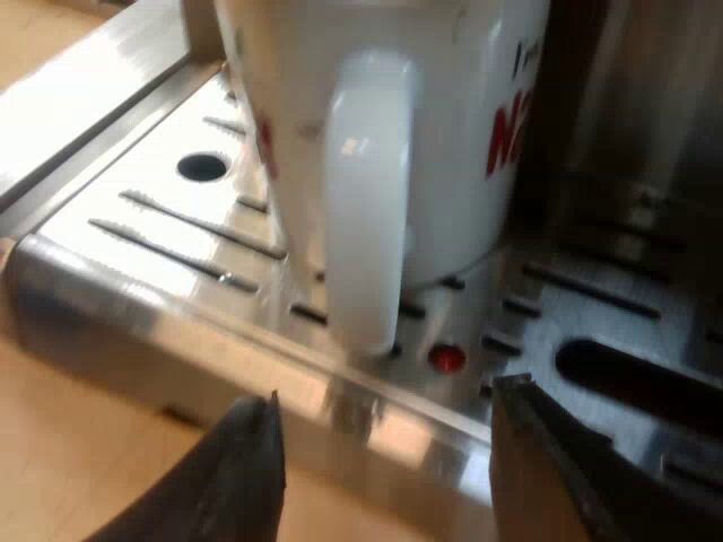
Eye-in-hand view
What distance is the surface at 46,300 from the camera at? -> roughly 0.223 m
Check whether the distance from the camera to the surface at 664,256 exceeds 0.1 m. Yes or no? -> yes
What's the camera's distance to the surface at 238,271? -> roughly 0.222 m
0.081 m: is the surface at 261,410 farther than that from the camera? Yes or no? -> yes
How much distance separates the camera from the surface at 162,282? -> roughly 0.219 m
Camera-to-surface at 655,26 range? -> roughly 0.199 m
